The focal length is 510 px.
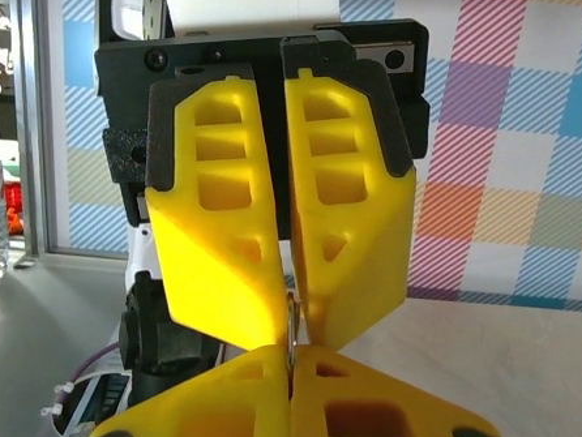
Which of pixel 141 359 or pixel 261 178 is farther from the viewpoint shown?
pixel 141 359

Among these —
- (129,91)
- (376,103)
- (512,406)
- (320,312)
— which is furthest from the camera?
(512,406)

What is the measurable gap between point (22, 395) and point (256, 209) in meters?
0.506

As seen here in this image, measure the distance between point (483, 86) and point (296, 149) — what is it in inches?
26.28

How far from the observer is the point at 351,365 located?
0.083m

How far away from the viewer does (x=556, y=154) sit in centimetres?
74.0

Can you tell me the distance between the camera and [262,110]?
147 millimetres

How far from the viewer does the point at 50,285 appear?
68.2 cm

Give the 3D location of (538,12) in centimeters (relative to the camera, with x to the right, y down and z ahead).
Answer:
(32.8, -27.3, 66.2)

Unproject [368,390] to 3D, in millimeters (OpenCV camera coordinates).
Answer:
(11, 25, 75)

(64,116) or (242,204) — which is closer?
(242,204)

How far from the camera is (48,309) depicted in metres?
0.632

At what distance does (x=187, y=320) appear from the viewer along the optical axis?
10.8 cm

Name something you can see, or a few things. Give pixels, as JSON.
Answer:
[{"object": "keyring", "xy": [291, 325]}]

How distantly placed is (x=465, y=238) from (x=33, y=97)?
65.3 cm

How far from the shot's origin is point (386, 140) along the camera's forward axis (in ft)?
0.363

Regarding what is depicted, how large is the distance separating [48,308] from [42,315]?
0.014 m

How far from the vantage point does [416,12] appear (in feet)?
2.160
